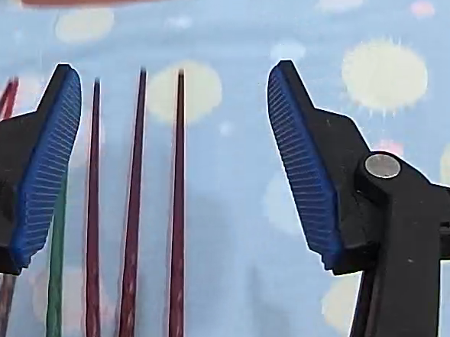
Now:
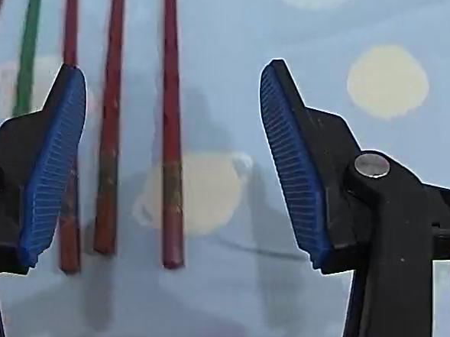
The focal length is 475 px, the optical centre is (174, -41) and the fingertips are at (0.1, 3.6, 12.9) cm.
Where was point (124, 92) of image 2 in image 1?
[138, 306]
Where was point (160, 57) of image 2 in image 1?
[168, 276]
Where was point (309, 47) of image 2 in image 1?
[294, 271]
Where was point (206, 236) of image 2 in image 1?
out of view
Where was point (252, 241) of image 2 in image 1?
out of view
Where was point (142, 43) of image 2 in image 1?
[153, 262]
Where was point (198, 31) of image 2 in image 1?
[201, 254]
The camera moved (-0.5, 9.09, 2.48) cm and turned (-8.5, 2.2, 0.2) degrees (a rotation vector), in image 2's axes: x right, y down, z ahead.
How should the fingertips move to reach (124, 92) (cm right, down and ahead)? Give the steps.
Same point in image 1: (138, 306)
Lens distortion: too large to triangulate
Depth ≈ 19.4 cm
Right of the camera ≈ -2.1 cm
Down from the camera ≈ 5.6 cm
Offset = (right, down, depth) - fingertips = (-2.1, 5.6, 19.4) - (0.1, 3.6, 12.9) = (-2.2, 2.0, 6.5) cm
Between the fingers? no
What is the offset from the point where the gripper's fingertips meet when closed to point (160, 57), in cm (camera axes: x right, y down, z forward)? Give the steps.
Same point in image 1: (168, 276)
Lens distortion: too large to triangulate
Depth ≈ 20.6 cm
Right of the camera = (x - centre x) · depth / focal length = (160 - 174) · 20.6 / 475 = -0.6 cm
Down from the camera = (y - centre y) · depth / focal length = (57 - (-41)) · 20.6 / 475 = 4.3 cm
Offset = (right, down, depth) - fingertips = (-0.6, 4.3, 20.6) - (0.1, 3.6, 12.9) = (-0.7, 0.7, 7.7) cm
Between the fingers? no
